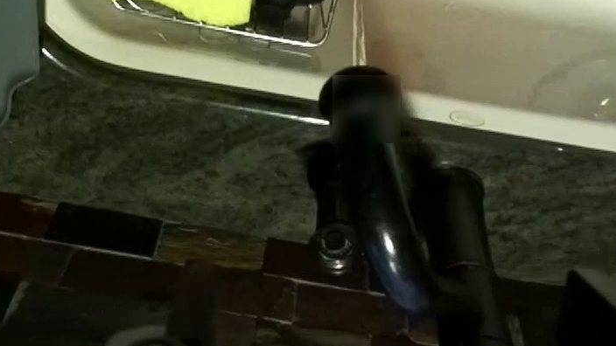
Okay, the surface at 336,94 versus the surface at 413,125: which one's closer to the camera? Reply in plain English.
The surface at 336,94 is closer to the camera.
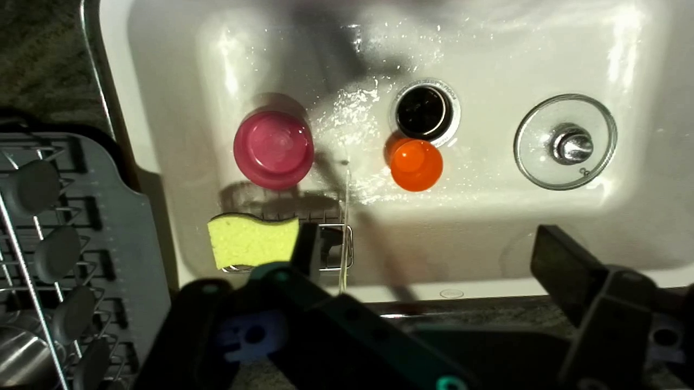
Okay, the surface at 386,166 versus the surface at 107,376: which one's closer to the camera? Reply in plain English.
The surface at 107,376 is closer to the camera.
